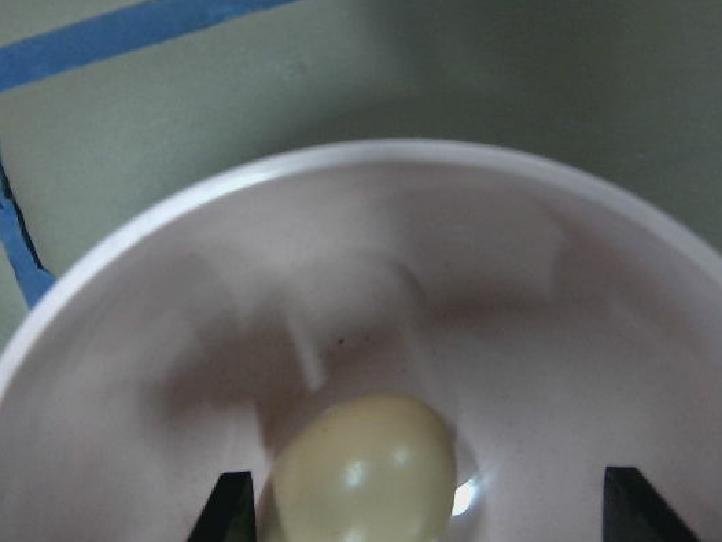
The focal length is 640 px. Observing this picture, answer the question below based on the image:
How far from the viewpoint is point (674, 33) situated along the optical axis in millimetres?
155

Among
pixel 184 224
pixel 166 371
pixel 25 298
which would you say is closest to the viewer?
pixel 184 224

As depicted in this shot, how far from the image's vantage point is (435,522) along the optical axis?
14.4cm

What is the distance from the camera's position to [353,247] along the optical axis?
0.483 ft

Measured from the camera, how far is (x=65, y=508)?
0.416ft

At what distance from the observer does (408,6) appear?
15.3 cm

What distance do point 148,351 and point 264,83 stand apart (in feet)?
0.232

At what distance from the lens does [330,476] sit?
140mm

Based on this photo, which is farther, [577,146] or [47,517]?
[577,146]

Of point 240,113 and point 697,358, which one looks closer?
point 697,358

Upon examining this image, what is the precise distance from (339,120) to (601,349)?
3.28 inches

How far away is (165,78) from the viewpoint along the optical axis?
0.158 metres

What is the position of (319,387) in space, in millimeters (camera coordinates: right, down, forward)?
(-11, 31, 168)

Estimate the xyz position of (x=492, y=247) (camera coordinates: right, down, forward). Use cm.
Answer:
(2.8, -0.5, 13.7)

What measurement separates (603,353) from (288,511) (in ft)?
0.259

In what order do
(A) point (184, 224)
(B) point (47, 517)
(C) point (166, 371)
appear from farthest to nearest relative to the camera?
(C) point (166, 371), (B) point (47, 517), (A) point (184, 224)

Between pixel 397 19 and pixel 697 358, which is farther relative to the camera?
pixel 397 19

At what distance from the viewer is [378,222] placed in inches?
5.27

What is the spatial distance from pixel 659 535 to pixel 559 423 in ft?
0.148

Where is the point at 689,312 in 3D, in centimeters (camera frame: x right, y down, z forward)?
(5.7, 0.7, 10.9)

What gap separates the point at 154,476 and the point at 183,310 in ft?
0.147

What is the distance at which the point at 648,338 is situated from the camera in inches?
4.99

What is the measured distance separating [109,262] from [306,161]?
0.110 feet
